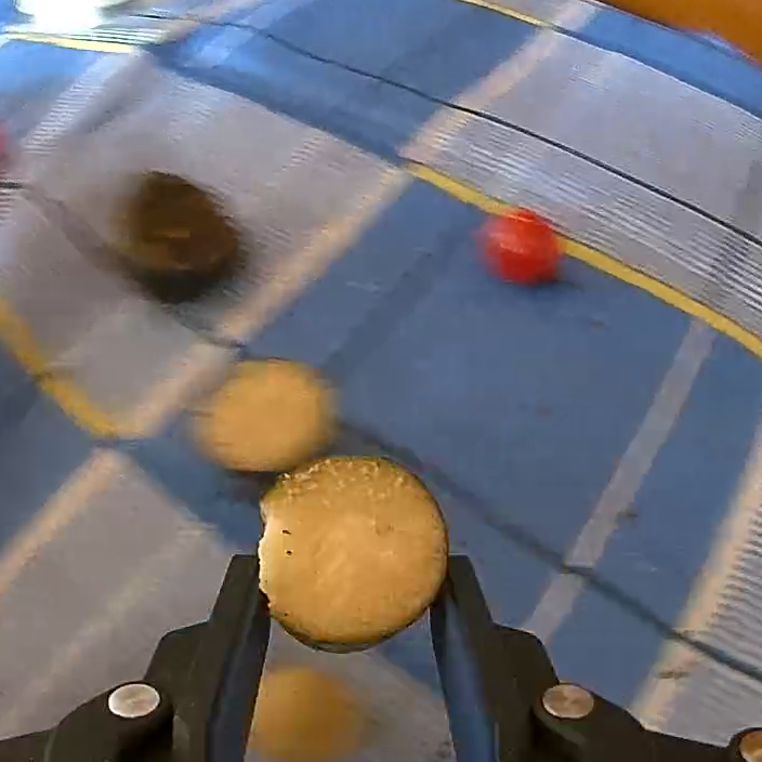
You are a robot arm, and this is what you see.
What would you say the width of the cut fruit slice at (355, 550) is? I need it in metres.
0.033 metres
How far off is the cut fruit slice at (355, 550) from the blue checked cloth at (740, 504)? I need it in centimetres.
13.8 centimetres
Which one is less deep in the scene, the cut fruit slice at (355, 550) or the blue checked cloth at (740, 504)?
the cut fruit slice
